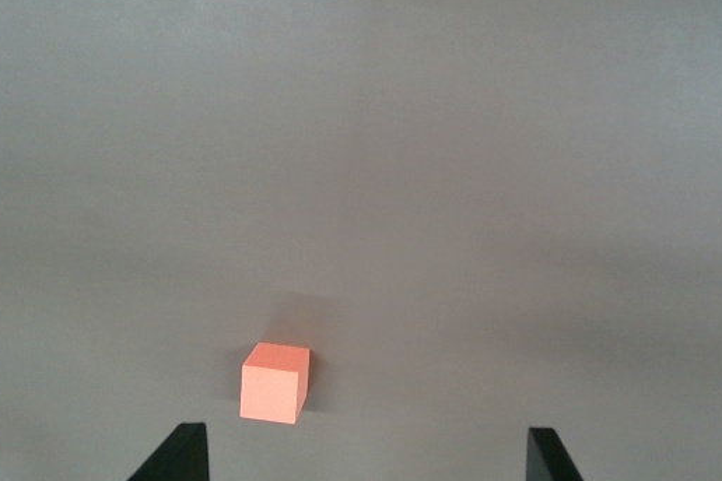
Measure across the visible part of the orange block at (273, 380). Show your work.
Actual span ≈ 7.9 cm
Edge pixels: (269, 419), (278, 346)
Span in the image = sqrt((278 - 269)^2 + (419 - 346)^2) = 74 px
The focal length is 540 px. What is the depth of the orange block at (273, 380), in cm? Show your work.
Distance from the camera = focal length * actual span / span in the image = 540 * 7.9 / 74 = 57.6 cm
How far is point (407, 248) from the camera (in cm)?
59.2
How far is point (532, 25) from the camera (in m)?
0.532
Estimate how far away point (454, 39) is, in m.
0.537
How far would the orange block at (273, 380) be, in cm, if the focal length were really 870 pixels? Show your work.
Distance from the camera = focal length * actual span / span in the image = 870 * 7.9 / 74 = 92.9 cm
